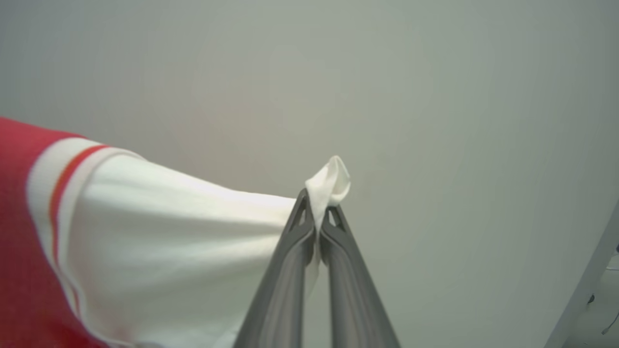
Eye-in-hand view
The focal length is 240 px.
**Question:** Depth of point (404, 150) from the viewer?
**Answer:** 26.4 centimetres

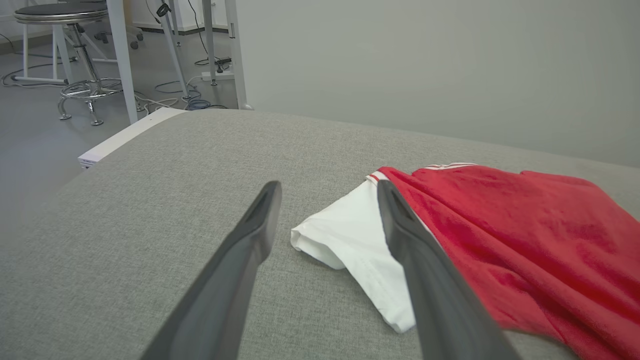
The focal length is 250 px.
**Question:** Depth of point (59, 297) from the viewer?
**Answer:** 17.0 centimetres

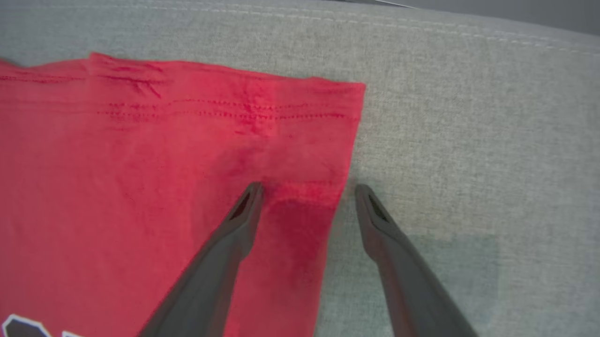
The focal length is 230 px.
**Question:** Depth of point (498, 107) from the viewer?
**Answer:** 12.5 centimetres

